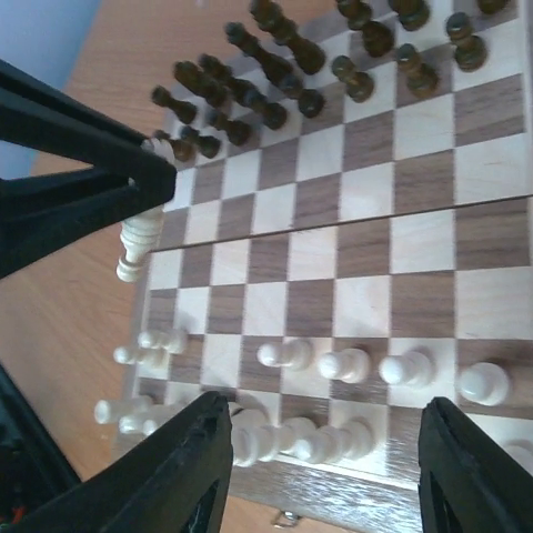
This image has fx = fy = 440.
- Relative to the gripper, how far over to the left or right is the board at <389, 224>? A rough figure will do. Reply in plain English.
- Maybe 29 mm to the right.
- If I'm looking through this camera, how far away is the board at <389, 224>? A rough figure will do. Reply in plain English.
- The depth is 212 mm.
